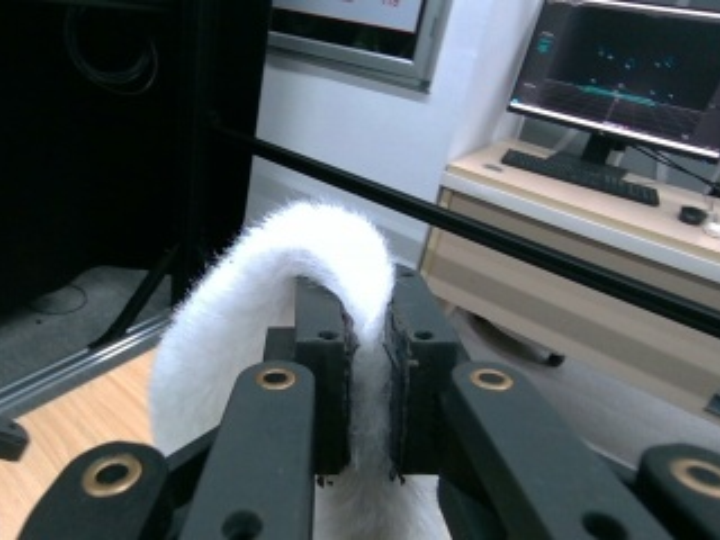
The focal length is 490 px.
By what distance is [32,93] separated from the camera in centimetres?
122.8

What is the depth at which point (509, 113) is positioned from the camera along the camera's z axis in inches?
66.11

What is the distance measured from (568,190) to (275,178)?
3.021ft

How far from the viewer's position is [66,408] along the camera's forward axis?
577mm

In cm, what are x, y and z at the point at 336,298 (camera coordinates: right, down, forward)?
(-0.5, 0.6, 9.6)

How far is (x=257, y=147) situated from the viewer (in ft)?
4.351

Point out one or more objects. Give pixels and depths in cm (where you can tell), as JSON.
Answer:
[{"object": "desk", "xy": [554, 190], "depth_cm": 133.0}, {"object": "fabric", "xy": [289, 271]}]

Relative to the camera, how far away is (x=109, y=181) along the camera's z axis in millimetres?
1559

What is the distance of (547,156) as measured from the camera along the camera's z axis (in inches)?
63.04

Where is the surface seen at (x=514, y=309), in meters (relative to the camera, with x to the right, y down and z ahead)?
(0.437, 0.113, 1.448)

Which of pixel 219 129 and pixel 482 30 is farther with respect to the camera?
pixel 219 129

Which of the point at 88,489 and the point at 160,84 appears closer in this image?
the point at 88,489

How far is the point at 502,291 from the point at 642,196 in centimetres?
43.7

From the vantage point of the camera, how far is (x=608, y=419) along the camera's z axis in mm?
1692

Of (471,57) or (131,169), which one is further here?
(131,169)

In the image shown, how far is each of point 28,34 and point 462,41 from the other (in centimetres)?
108.9

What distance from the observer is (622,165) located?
5.736ft

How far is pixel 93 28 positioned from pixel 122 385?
111.8 cm
